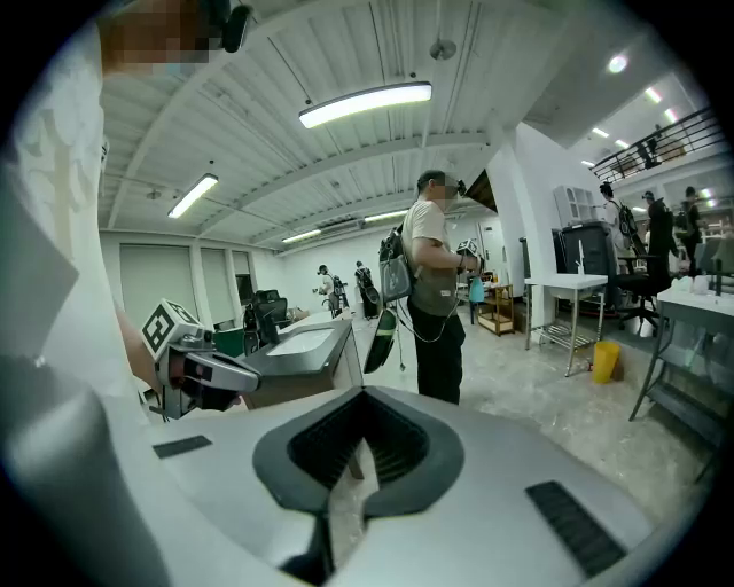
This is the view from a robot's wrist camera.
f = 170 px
How far is the surface at [295, 391] from the surface at [229, 286]? Reply in plain English.
=> The surface at [229, 286] lies at a distance from the surface at [295, 391] of about 4.54 metres.
camera to the surface at [229, 286] distance pls
Reply in plain English.
=> The surface at [229, 286] appears at a camera distance of 3.76 metres.
Depth-wise, which is further back, the surface at [244, 299] or the surface at [221, 185]? Reply in plain English.
=> Of the pair the surface at [244, 299] and the surface at [221, 185], the one farther out is the surface at [244, 299].
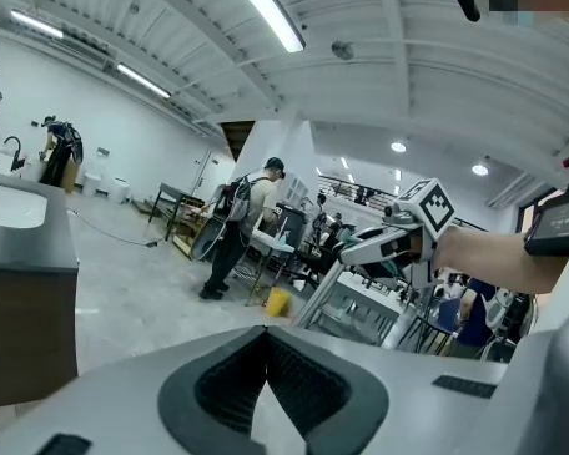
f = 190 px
How far is the surface at [258, 195] from the surface at [293, 242]? Reply in plain English.
=> The surface at [293, 242] lies at a distance from the surface at [258, 195] of about 1.27 metres.
camera to the surface at [141, 238] distance pls
Reply in plain English.
=> The surface at [141, 238] appears at a camera distance of 2.32 metres.
Depth-wise, which is further back, the surface at [258, 195] or the surface at [174, 136]? Reply in plain English.
=> Of the pair the surface at [258, 195] and the surface at [174, 136], the one farther out is the surface at [174, 136].
